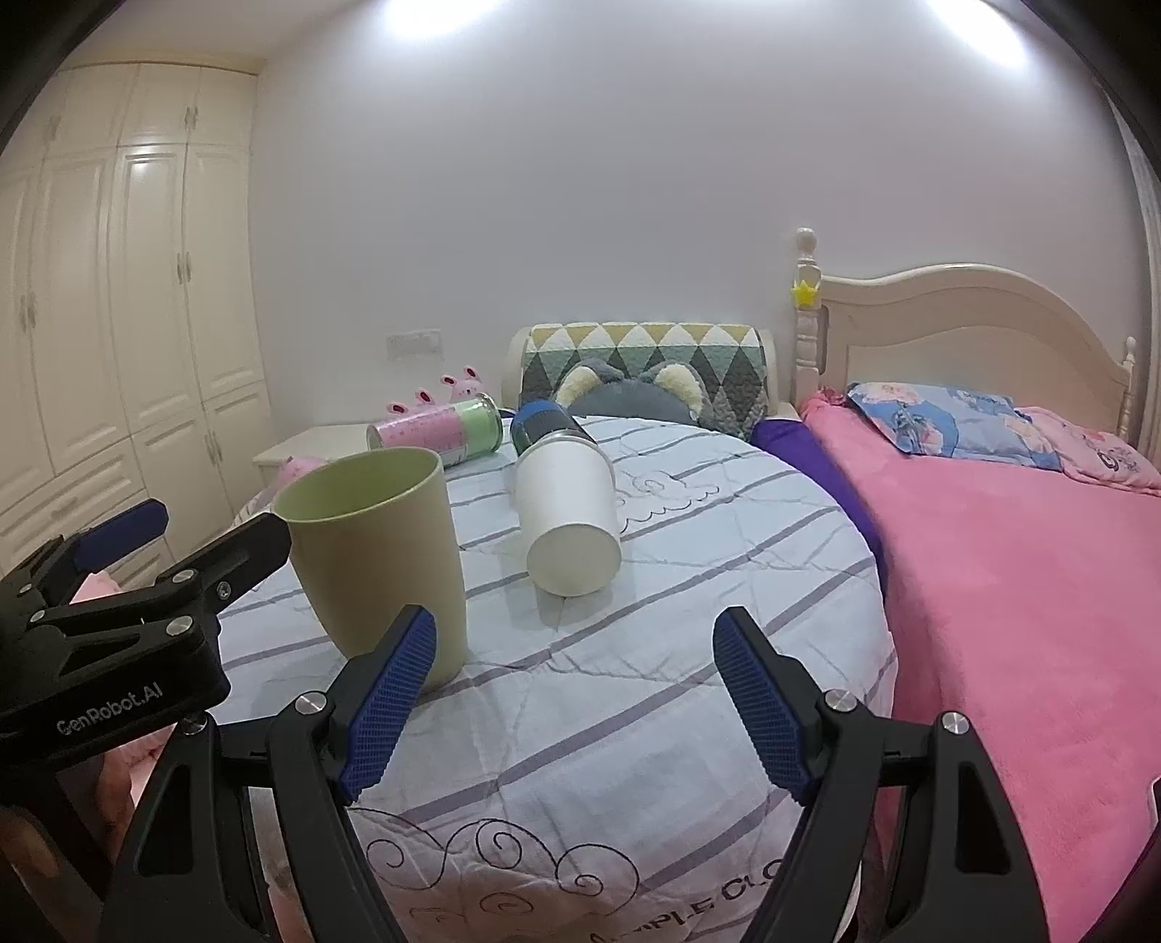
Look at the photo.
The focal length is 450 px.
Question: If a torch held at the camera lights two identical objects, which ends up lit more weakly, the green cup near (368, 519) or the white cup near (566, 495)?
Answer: the white cup

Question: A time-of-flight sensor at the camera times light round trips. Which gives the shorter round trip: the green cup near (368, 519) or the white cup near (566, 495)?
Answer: the green cup

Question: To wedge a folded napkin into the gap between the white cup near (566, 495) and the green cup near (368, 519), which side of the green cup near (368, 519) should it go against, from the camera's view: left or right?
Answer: right

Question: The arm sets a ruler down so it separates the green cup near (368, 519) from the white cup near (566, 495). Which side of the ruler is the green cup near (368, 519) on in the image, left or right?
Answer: left

